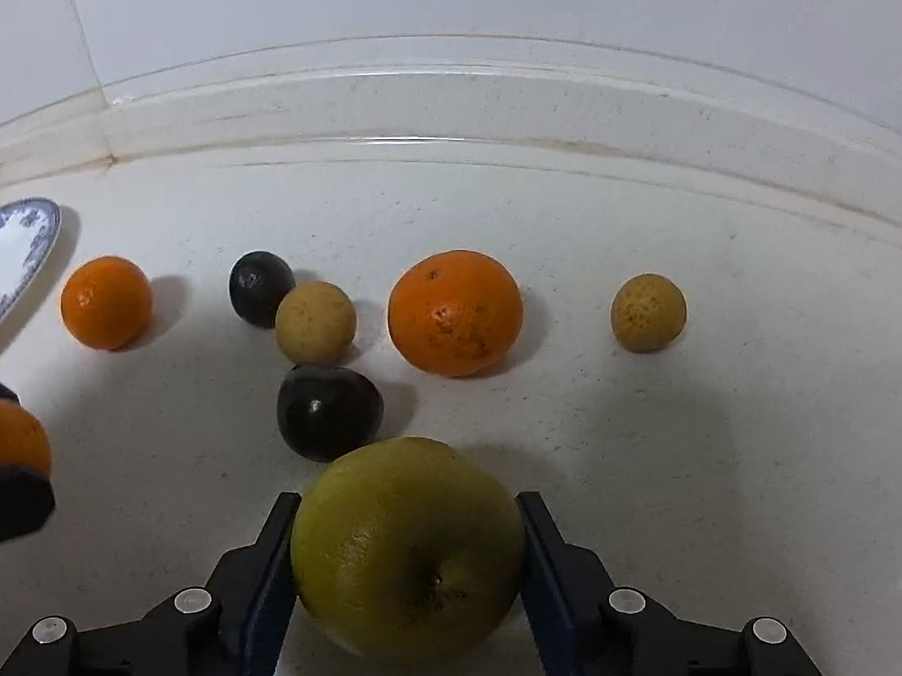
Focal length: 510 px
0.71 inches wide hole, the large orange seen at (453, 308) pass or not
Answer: No
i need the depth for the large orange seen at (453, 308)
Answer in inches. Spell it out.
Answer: Six inches
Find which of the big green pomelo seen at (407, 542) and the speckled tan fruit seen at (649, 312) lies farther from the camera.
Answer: The speckled tan fruit
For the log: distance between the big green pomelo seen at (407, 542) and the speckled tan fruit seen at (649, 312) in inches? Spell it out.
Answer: Four inches
